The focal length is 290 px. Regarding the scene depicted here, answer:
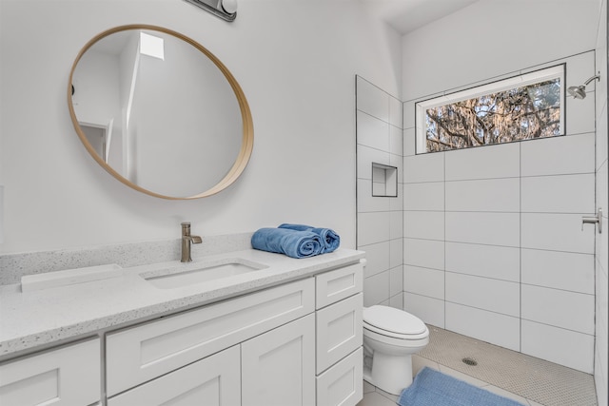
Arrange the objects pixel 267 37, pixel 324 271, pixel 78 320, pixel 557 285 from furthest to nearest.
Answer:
pixel 557 285 → pixel 267 37 → pixel 324 271 → pixel 78 320

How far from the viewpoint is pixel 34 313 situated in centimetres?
71

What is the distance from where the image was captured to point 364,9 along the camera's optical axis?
93.9 inches

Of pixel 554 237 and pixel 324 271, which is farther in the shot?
pixel 554 237

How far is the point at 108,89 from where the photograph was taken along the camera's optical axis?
1165mm

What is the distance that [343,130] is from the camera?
2.19 meters

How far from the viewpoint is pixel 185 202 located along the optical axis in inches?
53.6

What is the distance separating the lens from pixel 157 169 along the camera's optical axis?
129 centimetres

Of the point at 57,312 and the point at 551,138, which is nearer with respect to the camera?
the point at 57,312

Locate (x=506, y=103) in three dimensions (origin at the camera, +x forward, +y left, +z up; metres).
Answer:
(2.36, -1.62, 0.80)

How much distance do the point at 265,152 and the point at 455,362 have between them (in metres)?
1.91

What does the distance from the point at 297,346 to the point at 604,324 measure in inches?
49.1

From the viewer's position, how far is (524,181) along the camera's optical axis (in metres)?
2.15

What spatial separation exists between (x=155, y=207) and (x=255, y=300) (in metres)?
0.63

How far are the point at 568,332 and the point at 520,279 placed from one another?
1.33 ft

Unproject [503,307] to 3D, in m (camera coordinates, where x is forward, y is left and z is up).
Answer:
(2.24, -1.51, -0.80)

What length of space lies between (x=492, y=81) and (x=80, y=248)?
9.26ft

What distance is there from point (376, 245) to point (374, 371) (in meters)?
0.94

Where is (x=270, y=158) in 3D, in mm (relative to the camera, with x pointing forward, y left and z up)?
(1692, 194, 257)

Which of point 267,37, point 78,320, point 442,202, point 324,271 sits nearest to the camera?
point 78,320

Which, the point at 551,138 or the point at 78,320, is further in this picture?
the point at 551,138

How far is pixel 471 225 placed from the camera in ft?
7.87

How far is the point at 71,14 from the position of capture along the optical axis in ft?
3.50
